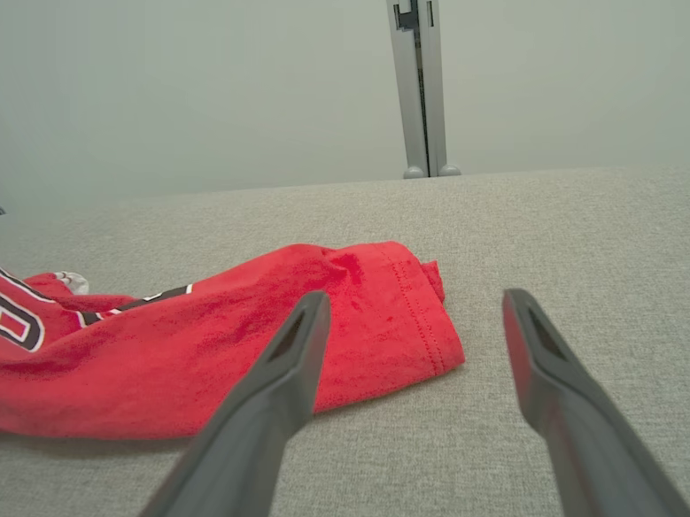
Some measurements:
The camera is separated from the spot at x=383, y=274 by 0.25 meters.
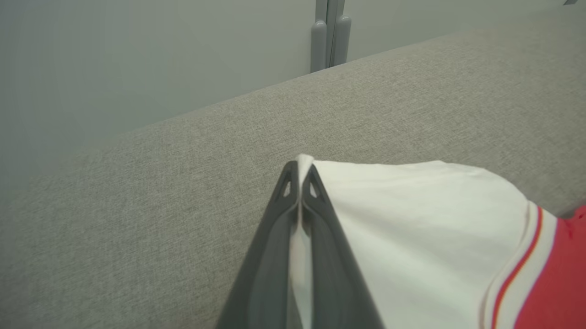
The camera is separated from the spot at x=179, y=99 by 0.54 meters.
